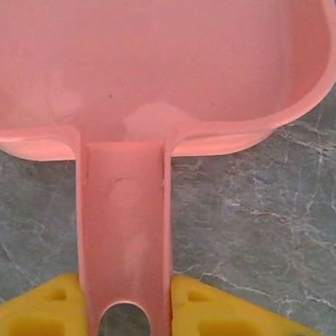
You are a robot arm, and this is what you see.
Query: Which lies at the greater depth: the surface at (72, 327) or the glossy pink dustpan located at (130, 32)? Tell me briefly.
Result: It would be the glossy pink dustpan located at (130, 32).
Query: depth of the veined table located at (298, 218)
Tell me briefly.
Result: Its depth is about 0.133 m.
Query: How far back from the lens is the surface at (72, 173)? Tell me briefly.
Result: About 0.134 m.
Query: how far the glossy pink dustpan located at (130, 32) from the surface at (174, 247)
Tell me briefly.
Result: My estimate is 0.085 m.
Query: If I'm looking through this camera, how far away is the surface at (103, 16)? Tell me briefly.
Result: Approximately 0.145 m.
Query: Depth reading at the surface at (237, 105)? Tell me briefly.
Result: It's 0.138 m away.
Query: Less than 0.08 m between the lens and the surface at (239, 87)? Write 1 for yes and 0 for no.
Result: 0
